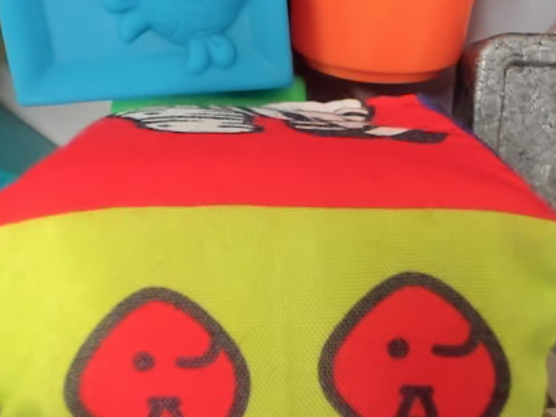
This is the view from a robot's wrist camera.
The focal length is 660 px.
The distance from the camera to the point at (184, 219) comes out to 7.6 centimeters.
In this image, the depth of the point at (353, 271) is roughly 7.6 centimeters.
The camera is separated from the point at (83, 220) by 7.7 centimeters.
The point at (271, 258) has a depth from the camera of 7.6 centimeters.
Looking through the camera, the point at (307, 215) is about 7.6 centimeters away.
